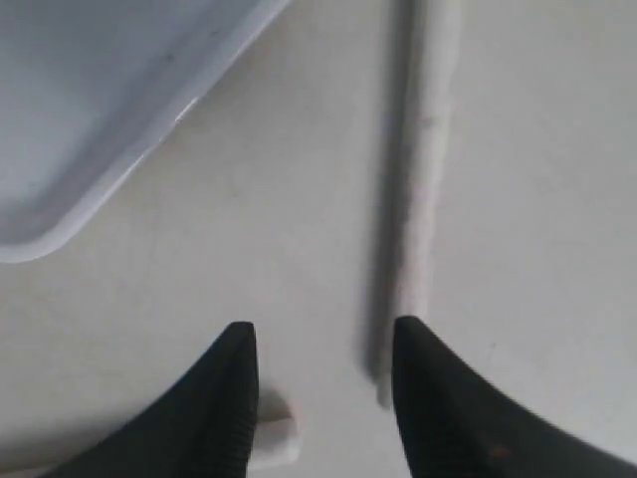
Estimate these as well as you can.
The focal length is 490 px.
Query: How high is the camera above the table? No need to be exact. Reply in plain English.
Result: The camera is at 17 cm.
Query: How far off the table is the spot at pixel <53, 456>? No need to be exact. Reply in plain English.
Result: Its height is 0 cm.
